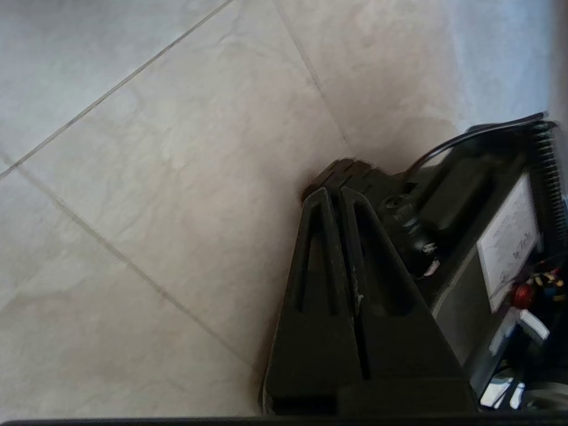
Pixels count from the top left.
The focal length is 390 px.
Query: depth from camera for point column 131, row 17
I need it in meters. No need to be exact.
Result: 0.34 m, roughly.
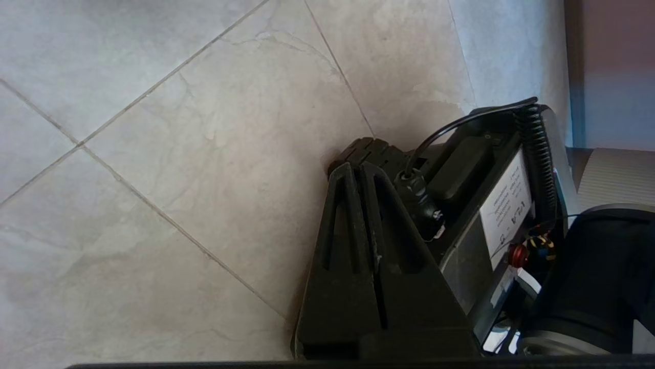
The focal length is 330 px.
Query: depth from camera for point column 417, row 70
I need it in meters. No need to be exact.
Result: 0.59 m, roughly.
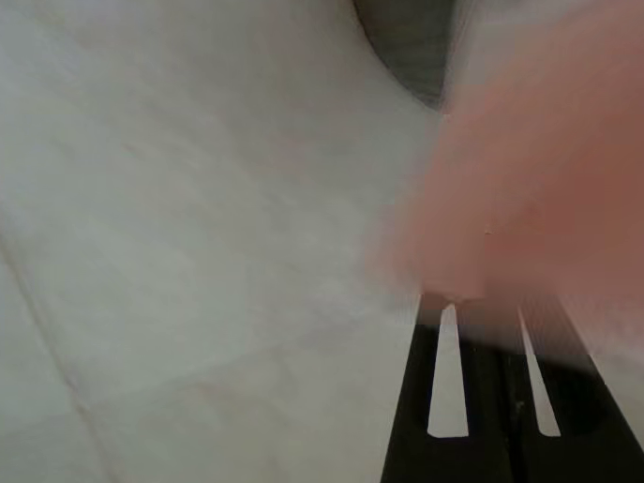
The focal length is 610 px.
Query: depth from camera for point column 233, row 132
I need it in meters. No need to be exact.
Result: 0.35 m, roughly.
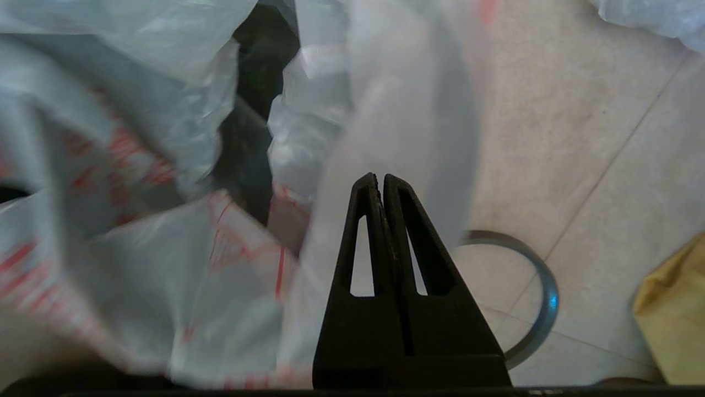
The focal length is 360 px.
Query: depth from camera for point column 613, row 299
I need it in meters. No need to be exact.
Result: 0.53 m, roughly.
